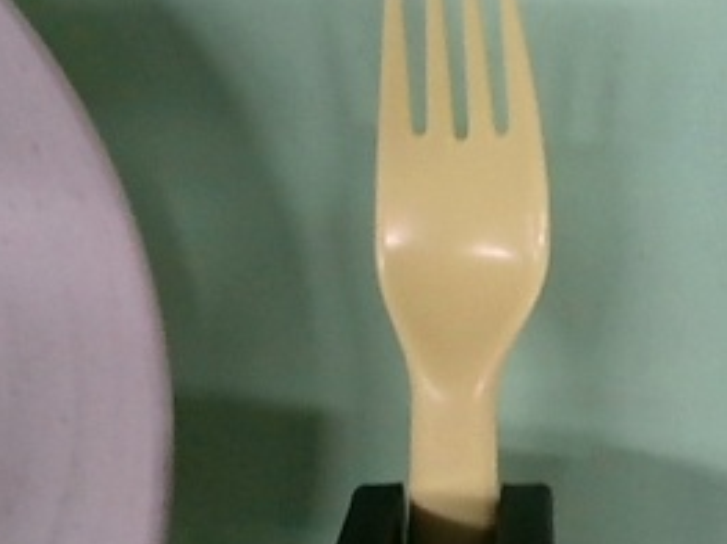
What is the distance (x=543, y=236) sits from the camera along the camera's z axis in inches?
5.82

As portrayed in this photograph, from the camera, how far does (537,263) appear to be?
148mm

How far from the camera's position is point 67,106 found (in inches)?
6.64

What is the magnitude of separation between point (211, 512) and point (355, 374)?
0.035m

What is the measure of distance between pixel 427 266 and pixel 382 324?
27 mm

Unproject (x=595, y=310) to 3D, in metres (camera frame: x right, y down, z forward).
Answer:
(0.037, 0.006, 0.168)

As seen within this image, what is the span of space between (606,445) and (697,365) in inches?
0.77

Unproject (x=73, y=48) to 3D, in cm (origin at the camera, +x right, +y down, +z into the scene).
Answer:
(-4.7, -3.7, 18.0)

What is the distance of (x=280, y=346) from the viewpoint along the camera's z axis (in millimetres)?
181

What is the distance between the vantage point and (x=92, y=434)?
18.7cm

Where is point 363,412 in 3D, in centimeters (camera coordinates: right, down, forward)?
(0.1, 2.3, 18.0)

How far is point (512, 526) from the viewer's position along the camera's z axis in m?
0.149

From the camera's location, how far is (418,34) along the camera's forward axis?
6.36 inches

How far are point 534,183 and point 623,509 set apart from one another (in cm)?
6.0

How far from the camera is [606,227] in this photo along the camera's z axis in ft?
0.542

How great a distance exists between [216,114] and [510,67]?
0.051 metres

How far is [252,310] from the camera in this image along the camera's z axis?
18.1cm
